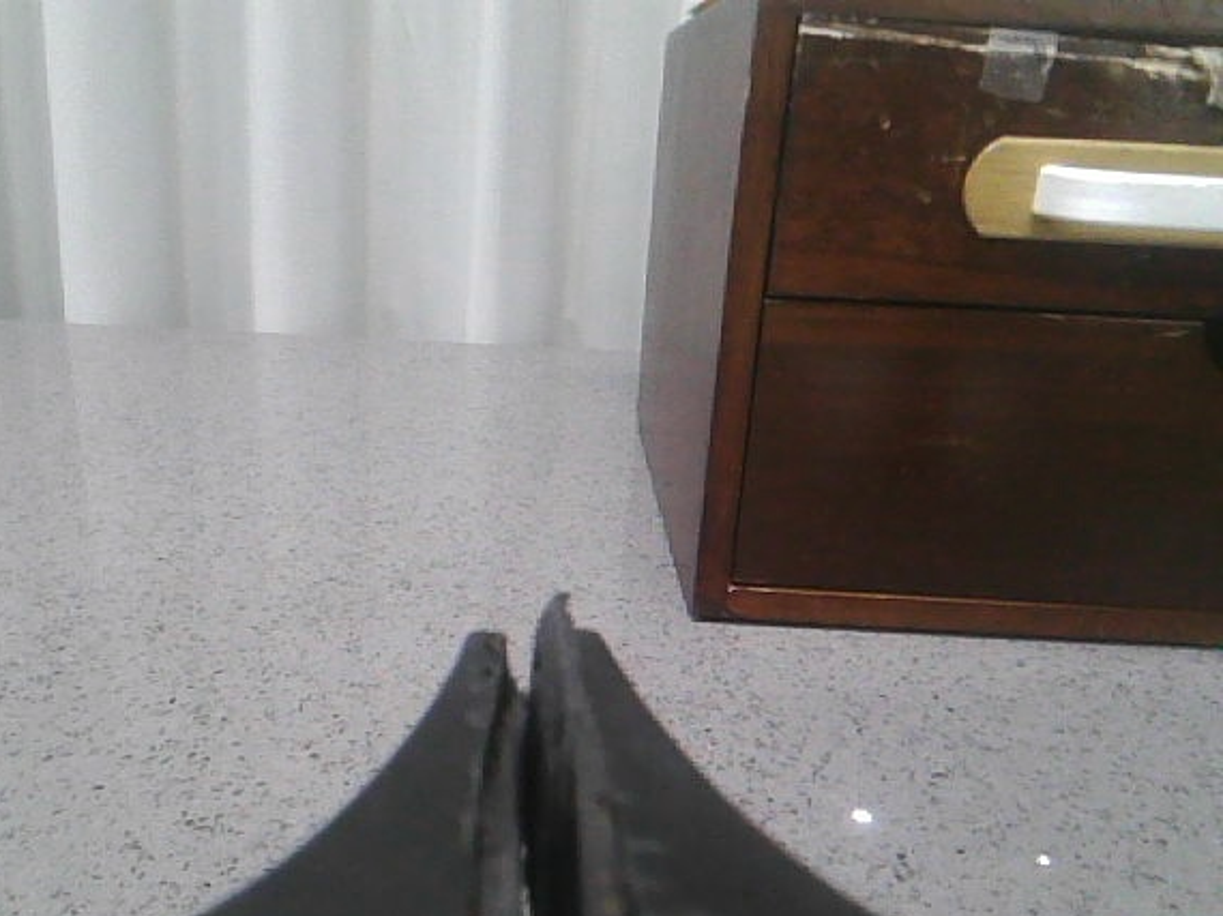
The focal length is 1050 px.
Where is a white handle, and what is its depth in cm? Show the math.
Pixel: (1168, 202)
Endpoints: (1126, 225), (1130, 172)
Size in the image = √((1130 - 1126)² + (225 - 172)²) = 53 px
Physical size ≈ 1.4 cm
Distance = focal length × physical size / size in the image = 1050 × 1.4 / 53 = 27.7 cm
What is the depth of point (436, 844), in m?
0.074
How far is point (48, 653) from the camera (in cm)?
33.8
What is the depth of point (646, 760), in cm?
8.9
